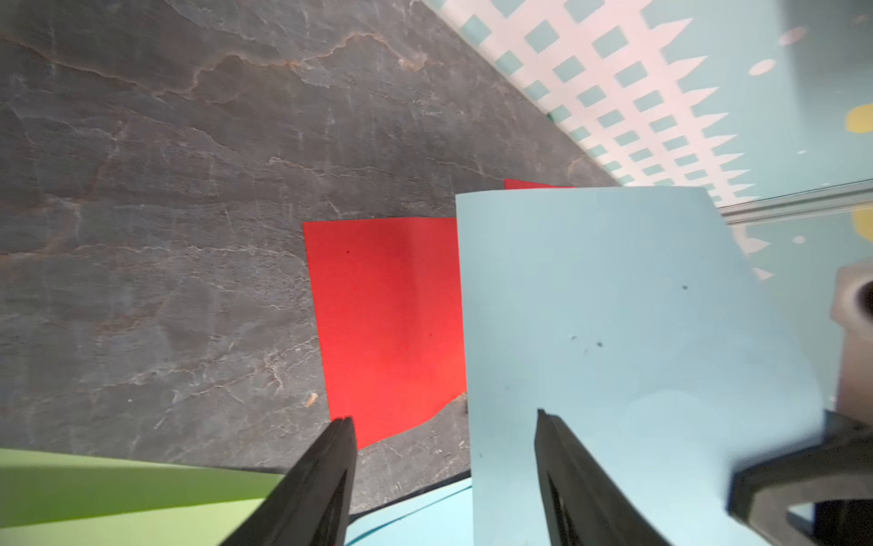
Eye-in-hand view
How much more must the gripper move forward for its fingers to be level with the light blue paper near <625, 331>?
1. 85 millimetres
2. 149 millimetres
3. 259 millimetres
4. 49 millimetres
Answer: 4.
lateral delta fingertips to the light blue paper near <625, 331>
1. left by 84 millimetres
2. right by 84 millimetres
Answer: 2.
